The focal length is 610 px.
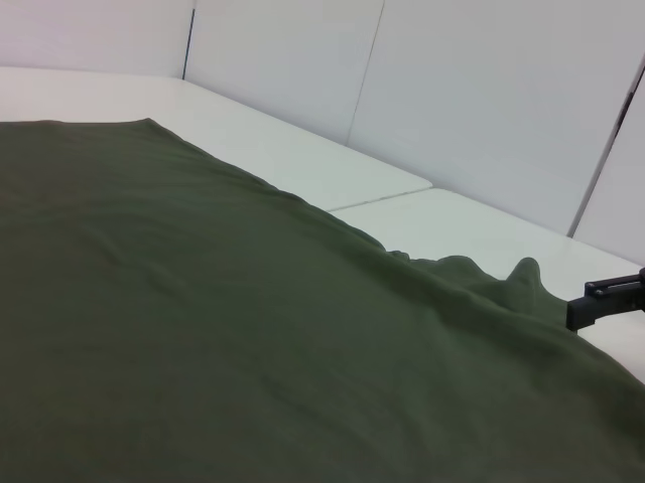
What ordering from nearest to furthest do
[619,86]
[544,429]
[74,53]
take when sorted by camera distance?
[544,429], [619,86], [74,53]

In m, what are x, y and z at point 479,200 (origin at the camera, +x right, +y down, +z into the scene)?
(0.241, -0.066, 0.908)

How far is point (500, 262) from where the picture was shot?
0.676 m

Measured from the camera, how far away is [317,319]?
44.4cm

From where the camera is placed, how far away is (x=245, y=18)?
108.3cm

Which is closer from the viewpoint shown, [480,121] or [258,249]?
[258,249]

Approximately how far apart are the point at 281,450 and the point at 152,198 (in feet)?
1.083

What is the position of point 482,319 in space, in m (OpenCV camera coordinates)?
(0.133, 0.059, 0.490)

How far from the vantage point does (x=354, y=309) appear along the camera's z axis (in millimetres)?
471

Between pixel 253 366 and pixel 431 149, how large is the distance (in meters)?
0.648

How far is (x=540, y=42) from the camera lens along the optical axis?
823 mm

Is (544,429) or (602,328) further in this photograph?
(602,328)

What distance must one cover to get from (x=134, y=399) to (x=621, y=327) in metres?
0.461

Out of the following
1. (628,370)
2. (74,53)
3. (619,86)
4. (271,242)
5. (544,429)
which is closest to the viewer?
(544,429)

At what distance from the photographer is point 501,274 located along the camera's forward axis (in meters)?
0.641

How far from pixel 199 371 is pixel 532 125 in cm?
65.9

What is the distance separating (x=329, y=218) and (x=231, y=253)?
0.159 m

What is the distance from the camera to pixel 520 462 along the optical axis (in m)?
0.351

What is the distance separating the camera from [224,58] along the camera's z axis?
3.693 feet

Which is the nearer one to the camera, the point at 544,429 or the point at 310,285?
the point at 544,429

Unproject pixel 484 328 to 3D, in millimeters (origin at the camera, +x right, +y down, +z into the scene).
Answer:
(132, 65, 482)

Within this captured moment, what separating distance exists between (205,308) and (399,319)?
0.151 m

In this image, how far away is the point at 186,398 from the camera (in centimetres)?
33.1
